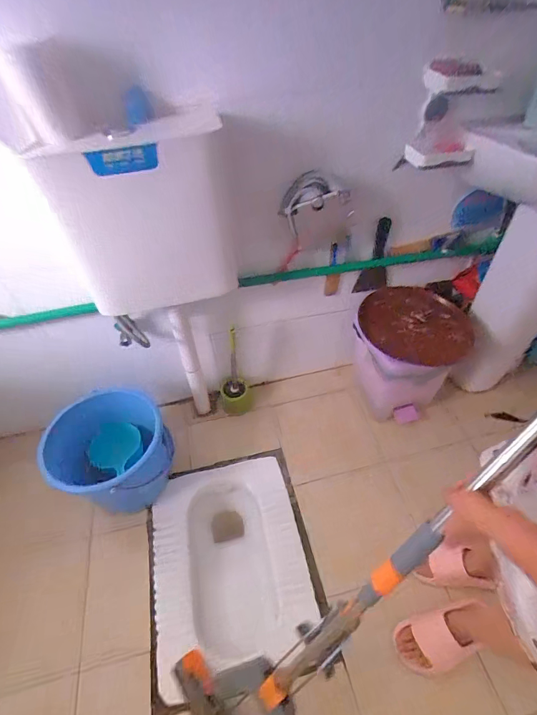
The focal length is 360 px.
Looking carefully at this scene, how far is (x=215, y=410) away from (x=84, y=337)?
0.527 m

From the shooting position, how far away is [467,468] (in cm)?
110.2

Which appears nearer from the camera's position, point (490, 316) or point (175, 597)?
point (175, 597)

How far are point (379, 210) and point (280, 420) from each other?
784mm

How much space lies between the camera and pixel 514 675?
81.3 cm

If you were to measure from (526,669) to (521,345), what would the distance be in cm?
87.2

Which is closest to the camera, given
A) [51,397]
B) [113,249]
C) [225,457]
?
[113,249]

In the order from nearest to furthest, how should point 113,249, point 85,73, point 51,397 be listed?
1. point 85,73
2. point 113,249
3. point 51,397

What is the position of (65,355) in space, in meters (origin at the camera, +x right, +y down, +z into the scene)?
(-0.641, -0.007, 1.138)

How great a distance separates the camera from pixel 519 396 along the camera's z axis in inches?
48.51

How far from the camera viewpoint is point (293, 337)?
4.229ft

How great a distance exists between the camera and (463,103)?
2.521ft

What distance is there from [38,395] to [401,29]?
1.389 m

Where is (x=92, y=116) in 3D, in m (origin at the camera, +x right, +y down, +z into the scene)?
(-0.336, -0.459, 0.686)

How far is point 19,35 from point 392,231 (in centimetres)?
89.7

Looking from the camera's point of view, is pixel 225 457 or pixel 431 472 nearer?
pixel 431 472

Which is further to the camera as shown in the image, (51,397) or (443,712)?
(51,397)

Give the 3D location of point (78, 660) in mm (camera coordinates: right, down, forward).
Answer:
(-461, 736, 873)

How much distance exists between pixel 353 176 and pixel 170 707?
1304 millimetres

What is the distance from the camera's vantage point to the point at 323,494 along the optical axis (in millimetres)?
1116

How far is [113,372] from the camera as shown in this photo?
4.141 ft

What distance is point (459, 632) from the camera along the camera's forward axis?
0.858 metres

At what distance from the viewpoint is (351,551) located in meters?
0.993
